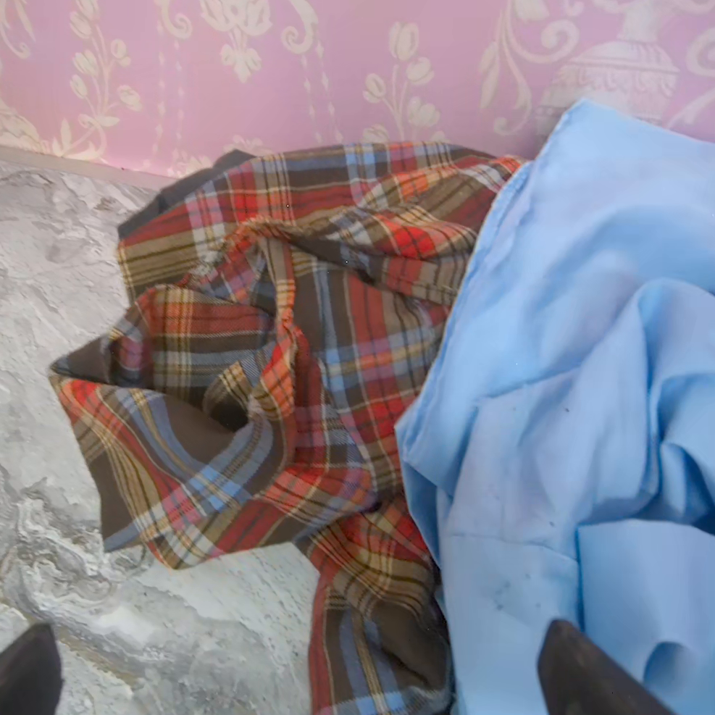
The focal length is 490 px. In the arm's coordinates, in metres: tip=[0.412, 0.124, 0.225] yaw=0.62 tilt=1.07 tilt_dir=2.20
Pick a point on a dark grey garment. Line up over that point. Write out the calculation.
Dark grey garment: at (168, 199)
Spot straight below the gripper: (301, 701)
Gap right in the image ~ -0.083 m
Gap up in the image ~ 0.263 m
Image right, in the arm's axes = (cos(yaw), sin(yaw)) = (cos(0.62), sin(0.62)) = (0.814, 0.581)
Image up, in the arm's axes = (-sin(yaw), cos(yaw)) = (-0.581, 0.814)
Move = gap right * image right + gap up * image up = -0.083 * (0.814, 0.581) + 0.263 * (-0.581, 0.814) = (-0.220, 0.166) m
New position = tip + move = (0.412, 0.124) + (-0.220, 0.166) = (0.192, 0.290) m
Length of the move = sqrt((-0.220)**2 + 0.166**2) = 0.276 m
Already lined up (within 0.02 m)? 0.276 >= 0.02, so no
